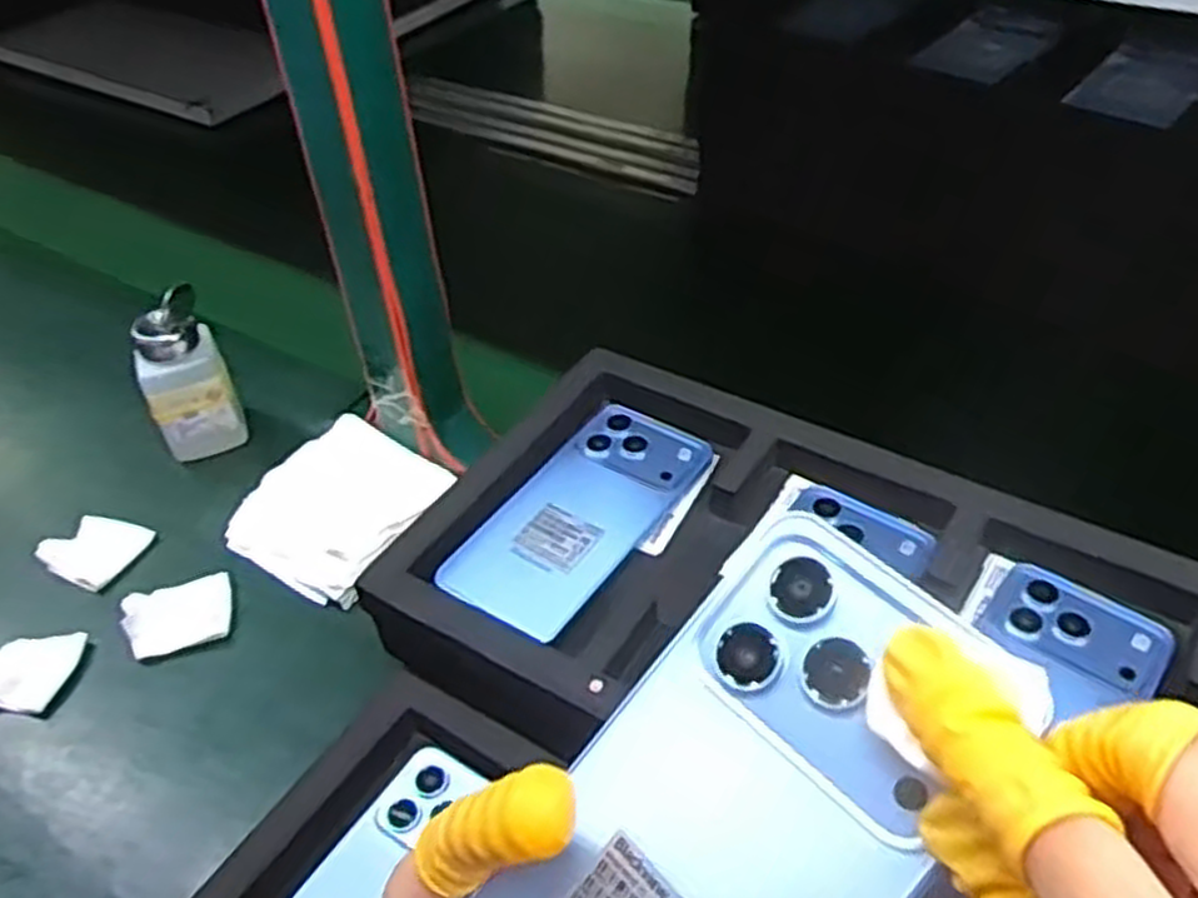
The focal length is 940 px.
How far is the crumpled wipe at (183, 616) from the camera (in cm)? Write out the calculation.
Endpoints: (120, 625), (233, 599)
Physical size ~ 7.0 cm
Size in the image = sqrt((233 - 120)**2 + (625 - 599)**2) = 116 px
Distance = focal length * physical size / size in the image = 940 * 7.0 / 116 = 56.7 cm
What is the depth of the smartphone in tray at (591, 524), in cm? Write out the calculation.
Endpoints: (491, 617), (683, 431)
Physical size ~ 14.6 cm
Size in the image = sqrt((683 - 491)**2 + (617 - 431)**2) = 267 px
Distance = focal length * physical size / size in the image = 940 * 14.6 / 267 = 51.4 cm
